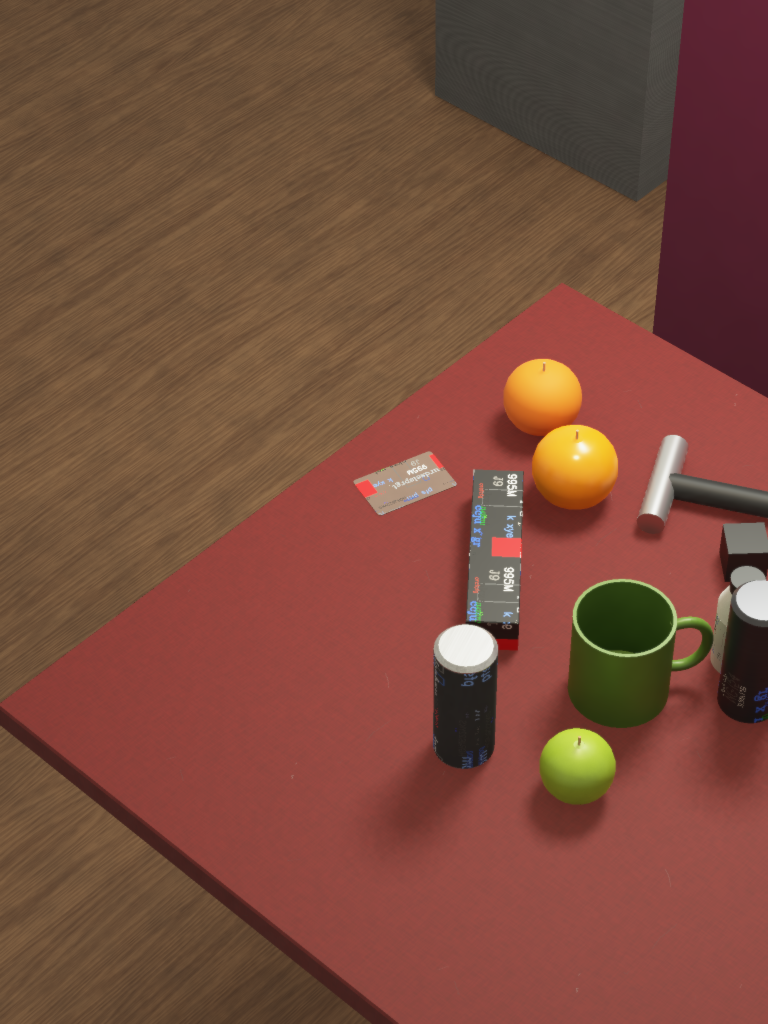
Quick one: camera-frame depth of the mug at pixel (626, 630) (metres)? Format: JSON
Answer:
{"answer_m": 2.04}
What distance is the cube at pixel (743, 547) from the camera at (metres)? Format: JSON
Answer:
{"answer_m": 2.10}
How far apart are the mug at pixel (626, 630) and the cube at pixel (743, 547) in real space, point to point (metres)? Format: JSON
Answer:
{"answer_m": 0.15}
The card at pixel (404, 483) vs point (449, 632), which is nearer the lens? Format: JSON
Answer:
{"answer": "point (449, 632)"}
